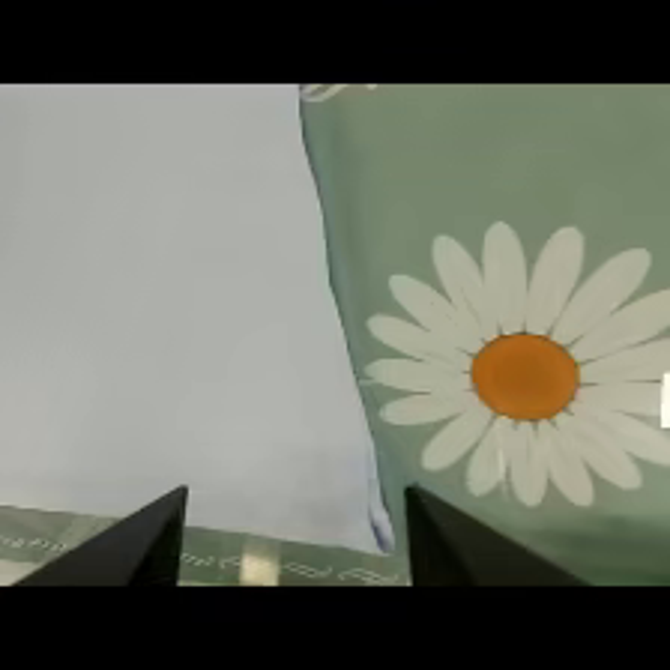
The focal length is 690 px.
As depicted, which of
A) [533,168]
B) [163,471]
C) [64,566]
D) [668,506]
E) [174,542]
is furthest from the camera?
[163,471]

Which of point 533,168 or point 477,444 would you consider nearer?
point 533,168

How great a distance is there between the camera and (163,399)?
0.33m

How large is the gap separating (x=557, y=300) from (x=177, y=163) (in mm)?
148

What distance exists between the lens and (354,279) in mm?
264

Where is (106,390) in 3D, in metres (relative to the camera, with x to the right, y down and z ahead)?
(-0.091, 0.008, 0.340)

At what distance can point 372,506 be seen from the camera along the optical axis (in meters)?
0.33

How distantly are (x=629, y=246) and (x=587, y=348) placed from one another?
0.131ft

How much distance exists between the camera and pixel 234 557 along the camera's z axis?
379 mm

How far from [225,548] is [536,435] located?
0.18m

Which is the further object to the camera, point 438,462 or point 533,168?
point 438,462

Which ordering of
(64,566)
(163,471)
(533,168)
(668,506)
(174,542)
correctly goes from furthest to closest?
(163,471) → (668,506) → (533,168) → (174,542) → (64,566)

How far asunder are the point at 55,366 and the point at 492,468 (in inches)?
8.39

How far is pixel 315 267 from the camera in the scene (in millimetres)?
266

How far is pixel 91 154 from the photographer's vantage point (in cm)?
26.9

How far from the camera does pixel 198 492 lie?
1.182 feet

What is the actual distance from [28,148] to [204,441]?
0.15 metres

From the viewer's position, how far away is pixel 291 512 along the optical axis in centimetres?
34.6

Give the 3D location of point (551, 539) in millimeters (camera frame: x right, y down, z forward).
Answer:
(114, 72, 299)

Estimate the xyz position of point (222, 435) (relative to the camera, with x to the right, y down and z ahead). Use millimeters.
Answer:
(-33, 30, 332)

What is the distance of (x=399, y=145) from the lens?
23.2cm

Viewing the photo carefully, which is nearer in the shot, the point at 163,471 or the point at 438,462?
the point at 438,462

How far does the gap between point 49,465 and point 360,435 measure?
7.41 inches
